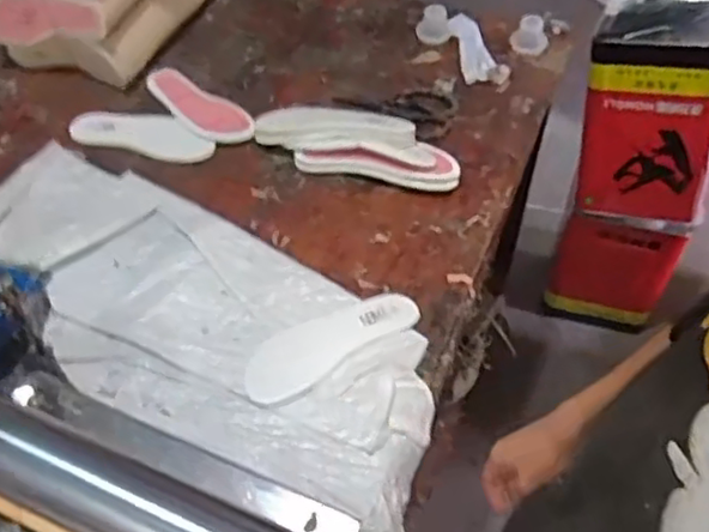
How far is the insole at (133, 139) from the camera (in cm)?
109.6
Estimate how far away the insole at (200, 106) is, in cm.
112.6
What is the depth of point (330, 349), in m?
0.86
